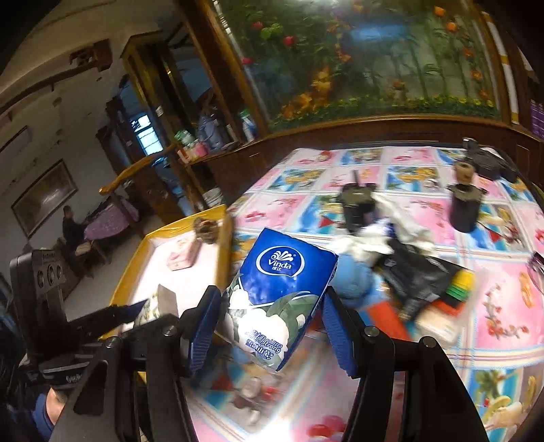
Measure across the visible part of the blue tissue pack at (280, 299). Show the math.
Actual span ~ 4.8 cm
Edge pixels: (235, 276), (313, 317)
Apparent span = sqrt((313 - 235)**2 + (317 - 276)**2) = 88 px
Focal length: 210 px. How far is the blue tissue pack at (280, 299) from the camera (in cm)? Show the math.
Depth = focal length * actual span / apparent span = 210 * 4.8 / 88 = 11.5 cm
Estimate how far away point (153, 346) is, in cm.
6.1
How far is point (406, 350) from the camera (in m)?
0.061
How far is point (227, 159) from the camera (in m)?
1.631
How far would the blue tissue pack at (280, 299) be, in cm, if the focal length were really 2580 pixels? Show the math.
Depth = focal length * actual span / apparent span = 2580 * 4.8 / 88 = 140.7 cm
